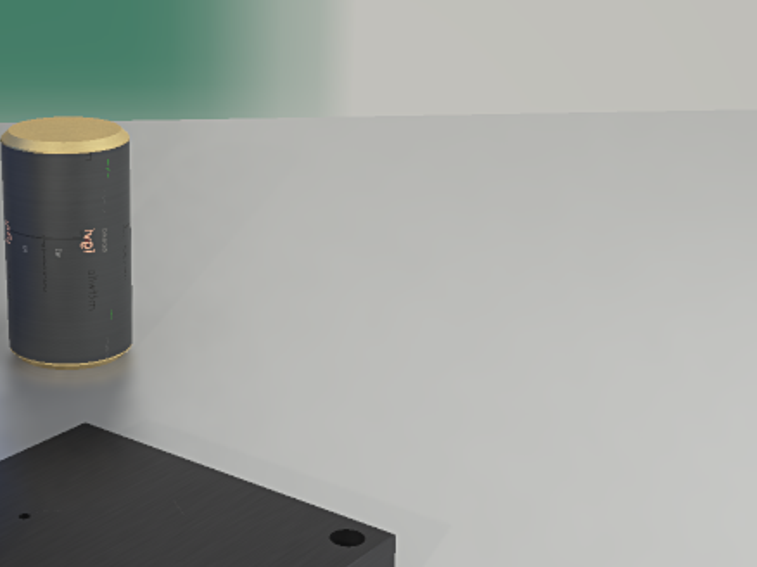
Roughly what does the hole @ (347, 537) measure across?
1.3cm
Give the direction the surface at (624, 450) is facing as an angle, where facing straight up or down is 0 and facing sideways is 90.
0°
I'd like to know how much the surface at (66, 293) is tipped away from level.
90°
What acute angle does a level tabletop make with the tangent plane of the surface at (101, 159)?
90°
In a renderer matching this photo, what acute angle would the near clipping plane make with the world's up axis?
19°
